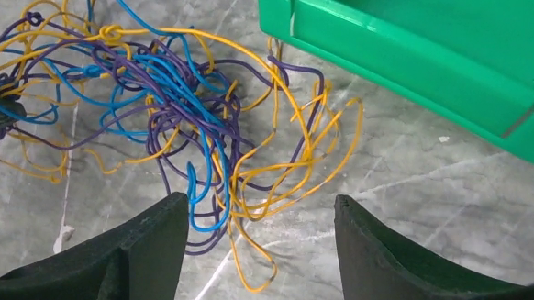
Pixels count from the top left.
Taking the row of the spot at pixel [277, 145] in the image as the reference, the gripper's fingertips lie below it.
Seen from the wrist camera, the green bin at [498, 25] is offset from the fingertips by 99 mm to the right.
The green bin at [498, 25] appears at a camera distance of 165 mm.
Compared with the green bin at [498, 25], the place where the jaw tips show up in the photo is lower.
